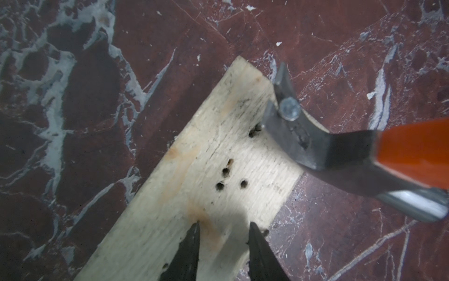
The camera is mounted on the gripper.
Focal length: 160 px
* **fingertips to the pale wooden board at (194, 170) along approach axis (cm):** 2.0
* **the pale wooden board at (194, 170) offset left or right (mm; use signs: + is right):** -19
